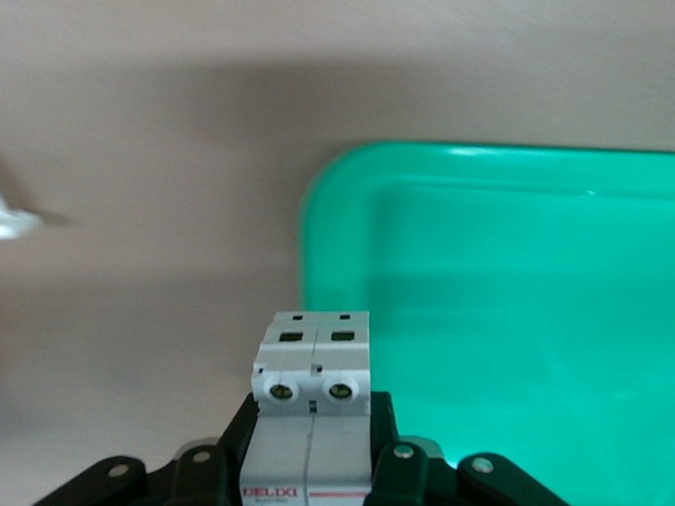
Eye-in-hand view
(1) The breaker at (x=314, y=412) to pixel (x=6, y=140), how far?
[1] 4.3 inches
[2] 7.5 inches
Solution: 2
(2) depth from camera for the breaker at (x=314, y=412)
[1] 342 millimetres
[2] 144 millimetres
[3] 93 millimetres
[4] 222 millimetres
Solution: 2
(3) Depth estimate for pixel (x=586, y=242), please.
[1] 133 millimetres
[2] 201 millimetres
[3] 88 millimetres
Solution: 2
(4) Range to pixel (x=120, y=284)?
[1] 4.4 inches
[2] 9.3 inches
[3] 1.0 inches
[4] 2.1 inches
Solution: 2
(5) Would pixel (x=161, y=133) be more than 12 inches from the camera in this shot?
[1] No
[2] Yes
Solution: 1
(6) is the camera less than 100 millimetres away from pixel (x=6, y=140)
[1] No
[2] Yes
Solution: 1
